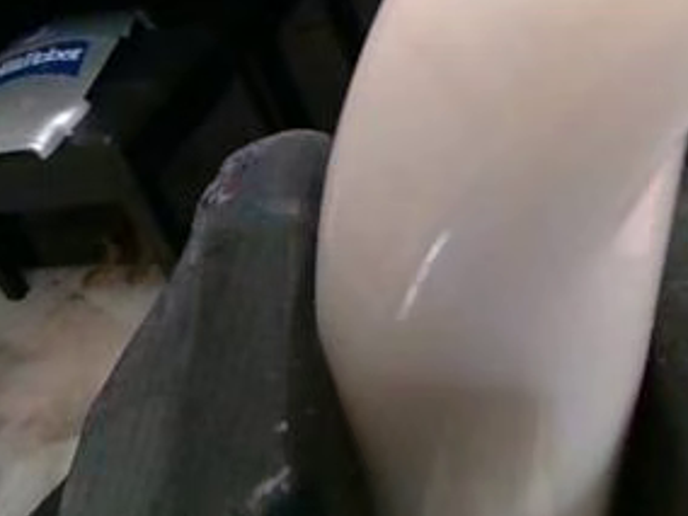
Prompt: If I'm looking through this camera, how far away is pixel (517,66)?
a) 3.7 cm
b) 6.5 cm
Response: b)

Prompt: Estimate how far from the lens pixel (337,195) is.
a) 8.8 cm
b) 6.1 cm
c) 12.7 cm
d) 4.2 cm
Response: b)

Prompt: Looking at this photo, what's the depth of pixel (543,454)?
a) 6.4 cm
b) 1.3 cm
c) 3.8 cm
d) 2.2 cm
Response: a)

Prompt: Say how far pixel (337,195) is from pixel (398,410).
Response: 1.4 cm

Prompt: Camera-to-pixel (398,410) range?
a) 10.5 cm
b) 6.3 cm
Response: b)

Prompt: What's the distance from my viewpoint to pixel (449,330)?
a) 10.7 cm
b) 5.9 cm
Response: b)

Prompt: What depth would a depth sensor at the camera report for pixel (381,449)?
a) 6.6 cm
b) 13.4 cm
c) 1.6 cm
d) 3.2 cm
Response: a)

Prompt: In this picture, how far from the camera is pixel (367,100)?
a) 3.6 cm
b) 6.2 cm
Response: b)

